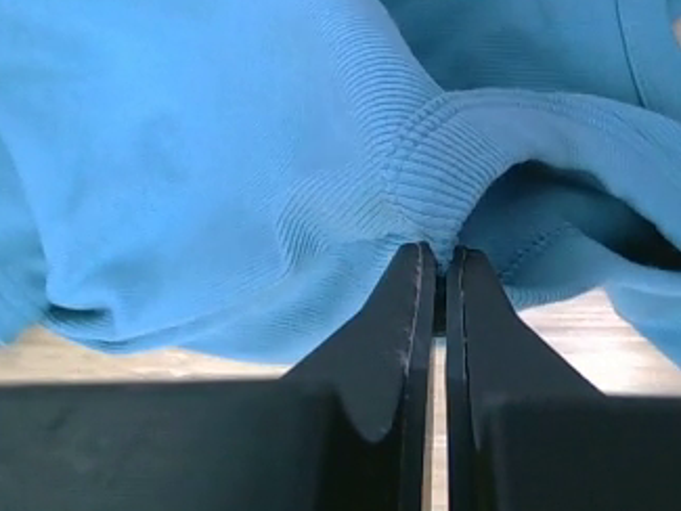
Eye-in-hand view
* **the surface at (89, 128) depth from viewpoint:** 29.3 cm
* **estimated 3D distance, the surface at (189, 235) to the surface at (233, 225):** 1.9 cm
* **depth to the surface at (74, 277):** 30.2 cm
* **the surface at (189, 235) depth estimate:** 27.7 cm
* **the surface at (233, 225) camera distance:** 26.6 cm
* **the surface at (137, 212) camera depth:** 28.8 cm
